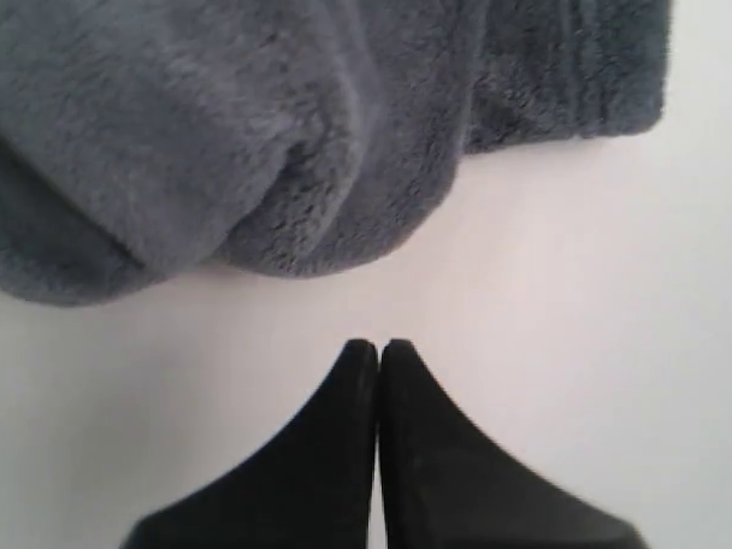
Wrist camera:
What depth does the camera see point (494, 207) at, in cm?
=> 20.7
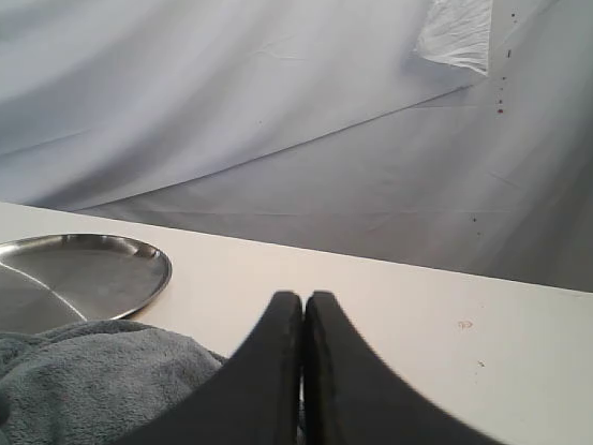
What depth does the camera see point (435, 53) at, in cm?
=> 107.7
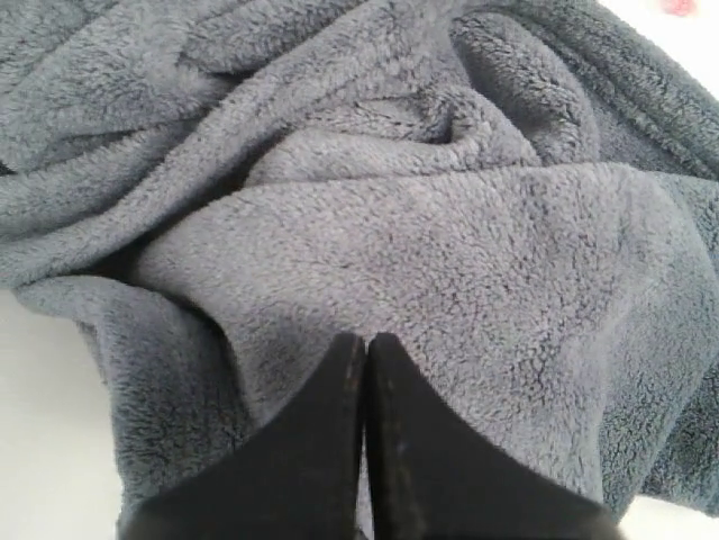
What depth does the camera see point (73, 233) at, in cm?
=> 17.7
